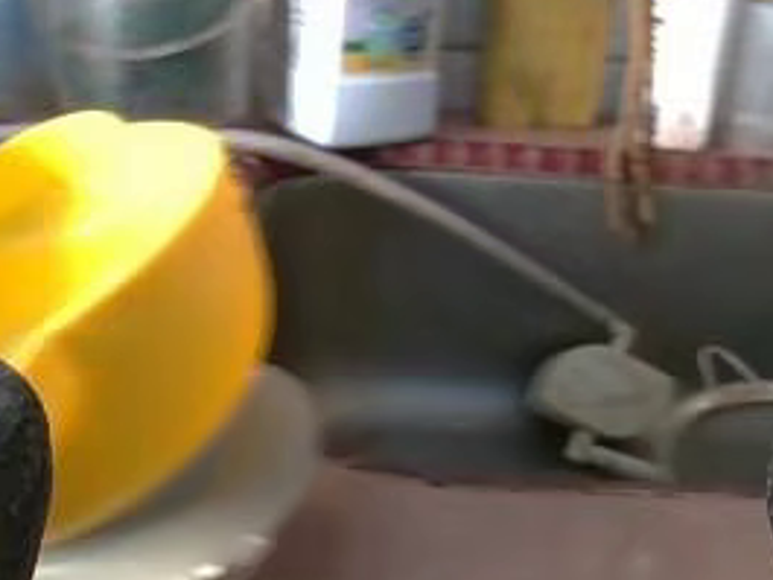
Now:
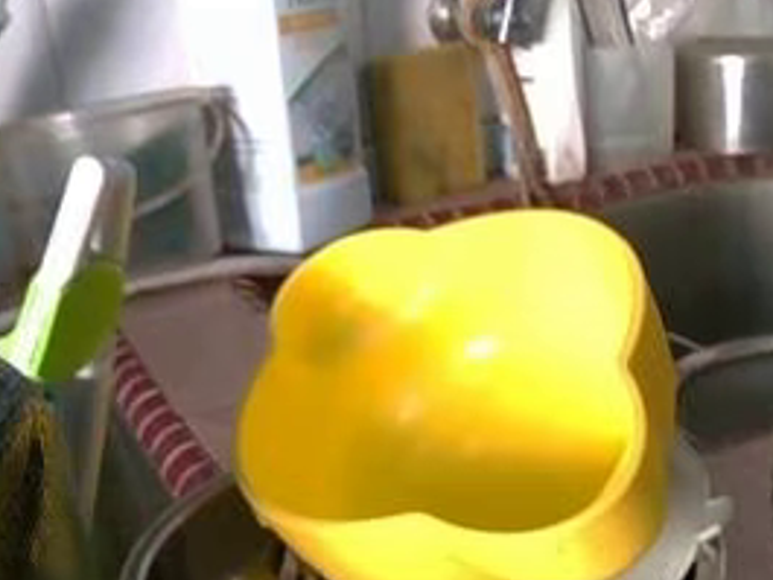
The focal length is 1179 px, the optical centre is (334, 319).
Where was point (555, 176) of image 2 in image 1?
[665, 140]
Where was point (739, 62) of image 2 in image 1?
out of view
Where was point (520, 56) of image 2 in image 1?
out of view
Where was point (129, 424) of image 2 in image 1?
hidden
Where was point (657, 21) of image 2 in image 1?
out of view
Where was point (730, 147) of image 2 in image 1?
out of view
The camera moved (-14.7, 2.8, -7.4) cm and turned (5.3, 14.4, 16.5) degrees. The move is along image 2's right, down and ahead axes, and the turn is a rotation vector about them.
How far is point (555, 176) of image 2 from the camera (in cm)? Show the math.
In image 1: (665, 140)
Lens distortion: small
With the camera's turn undone = (665, 140) rotated by (-5.3, -14.4, -16.5) degrees = (316, 212)
Shift in x = 316 - 555 = -239 px
Pixels from centre = 316 - 334 = -18 px
Depth = (focal length * move right - pixels from centre * move ahead) / shift = (1179 * (-14.7) - (-18) * (-7.4)) / (-239) = (-17331.3 - 133.2) / (-239) = -17464.5 / (-239) = 73.1 cm
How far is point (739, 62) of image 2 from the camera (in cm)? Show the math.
In image 1: out of view, so can't triangulate
Estimated depth: about 75.0 cm
